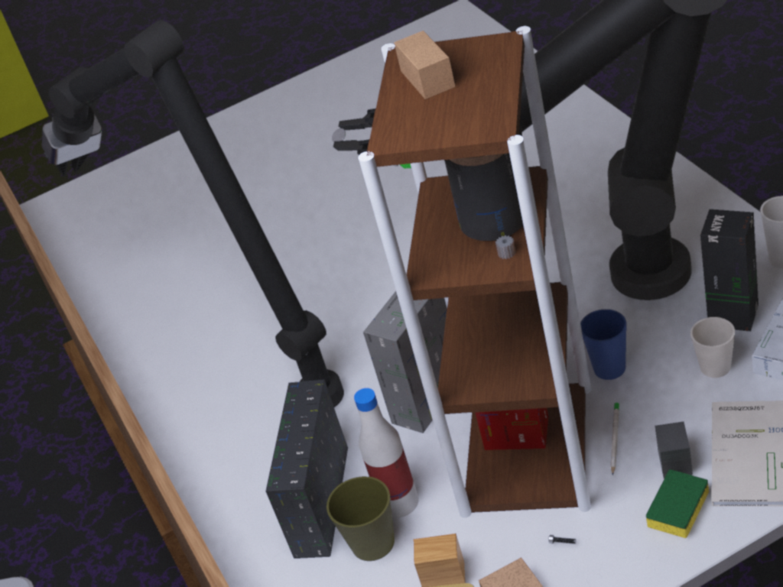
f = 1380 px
| the cup at [605, 342] span across | 0.06 meters. |
| measured distance the block at [439, 560] to the box at [424, 64] | 0.68 meters. |
| the cup at [605, 342] vs the box at [424, 64] farther | The cup. |
| length (the cup at [605, 342]) | 0.11 meters. |
